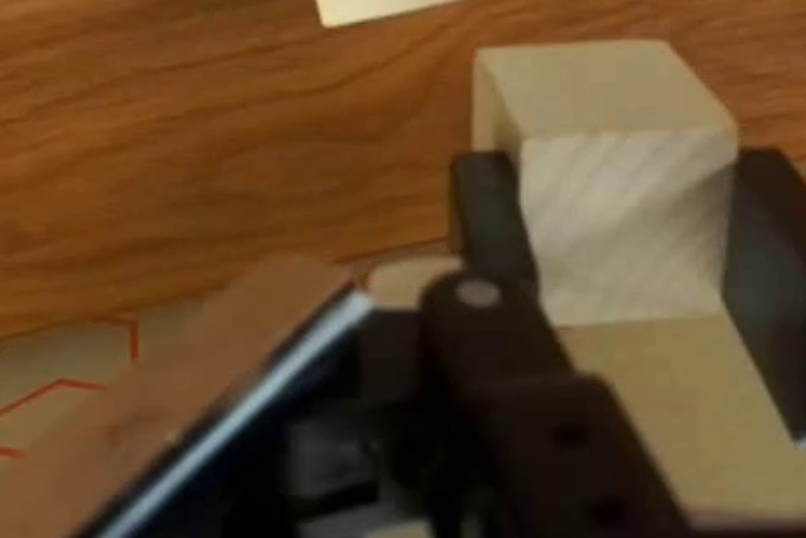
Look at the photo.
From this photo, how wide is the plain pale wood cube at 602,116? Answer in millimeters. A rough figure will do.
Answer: 28 mm
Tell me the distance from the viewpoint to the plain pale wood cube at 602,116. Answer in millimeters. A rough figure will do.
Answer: 167 mm
